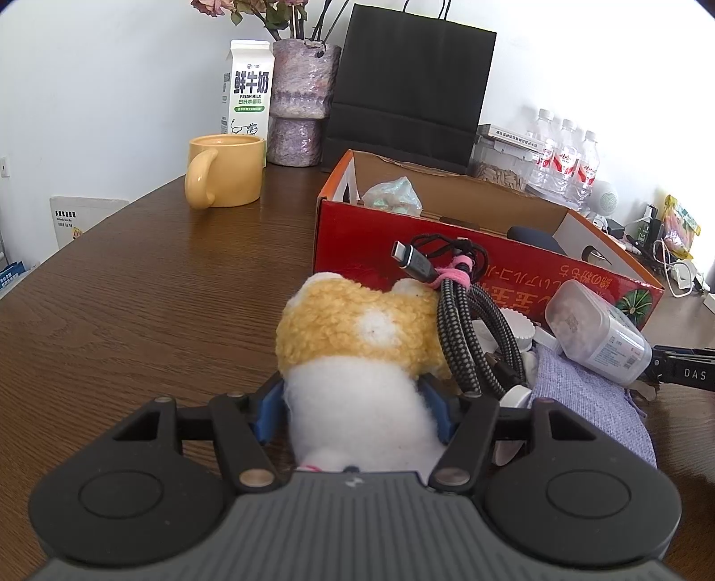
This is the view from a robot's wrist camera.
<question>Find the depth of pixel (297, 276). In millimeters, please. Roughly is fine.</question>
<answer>260 mm</answer>
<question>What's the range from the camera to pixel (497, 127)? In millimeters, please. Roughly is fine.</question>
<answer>437 mm</answer>
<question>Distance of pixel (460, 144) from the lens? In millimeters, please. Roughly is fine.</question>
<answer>509 mm</answer>
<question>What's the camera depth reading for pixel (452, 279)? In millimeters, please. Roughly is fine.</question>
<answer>156 mm</answer>
